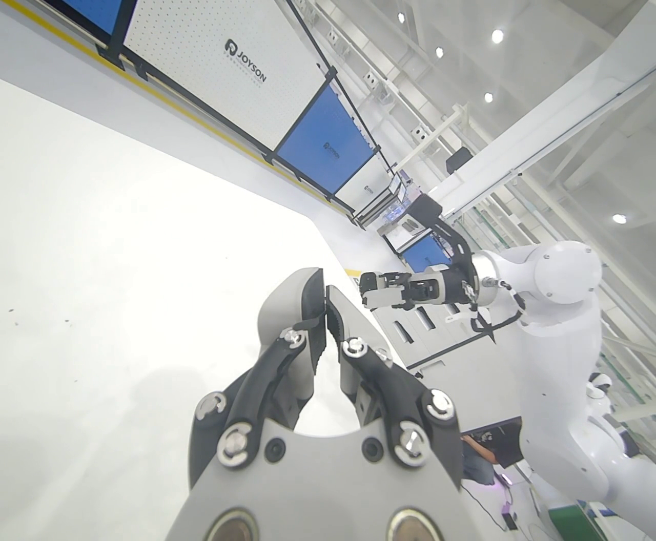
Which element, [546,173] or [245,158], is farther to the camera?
[546,173]

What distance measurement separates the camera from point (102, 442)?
16.0 centimetres

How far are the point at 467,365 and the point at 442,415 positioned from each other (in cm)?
132.2

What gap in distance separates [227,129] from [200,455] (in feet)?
8.842

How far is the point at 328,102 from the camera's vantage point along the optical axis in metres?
2.192

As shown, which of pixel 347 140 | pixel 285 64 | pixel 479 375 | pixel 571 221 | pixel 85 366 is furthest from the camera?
pixel 571 221

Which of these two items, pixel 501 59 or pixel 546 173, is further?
pixel 546 173

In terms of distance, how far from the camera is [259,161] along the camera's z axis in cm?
233.0

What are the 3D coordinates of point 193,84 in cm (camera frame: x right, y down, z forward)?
(-93.2, -145.4, 163.9)

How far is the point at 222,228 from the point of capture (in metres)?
0.399

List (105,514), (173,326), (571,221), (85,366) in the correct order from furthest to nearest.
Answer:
1. (571,221)
2. (173,326)
3. (85,366)
4. (105,514)

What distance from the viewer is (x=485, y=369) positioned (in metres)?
1.105

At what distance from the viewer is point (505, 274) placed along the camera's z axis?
0.911 ft

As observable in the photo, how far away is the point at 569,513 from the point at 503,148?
4340 millimetres

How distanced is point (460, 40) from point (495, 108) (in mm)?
1072

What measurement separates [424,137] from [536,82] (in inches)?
62.71

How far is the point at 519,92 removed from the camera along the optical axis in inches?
119.18

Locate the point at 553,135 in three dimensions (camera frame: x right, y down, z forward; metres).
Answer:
(2.418, -1.594, 2.352)

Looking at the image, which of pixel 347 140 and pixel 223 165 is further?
pixel 347 140

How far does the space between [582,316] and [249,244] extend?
48.9cm

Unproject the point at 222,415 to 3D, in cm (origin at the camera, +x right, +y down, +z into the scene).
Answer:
(-3.1, 4.0, 7.2)

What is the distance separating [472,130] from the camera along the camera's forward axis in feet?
12.594

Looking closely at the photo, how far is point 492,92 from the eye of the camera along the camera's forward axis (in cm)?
335.6
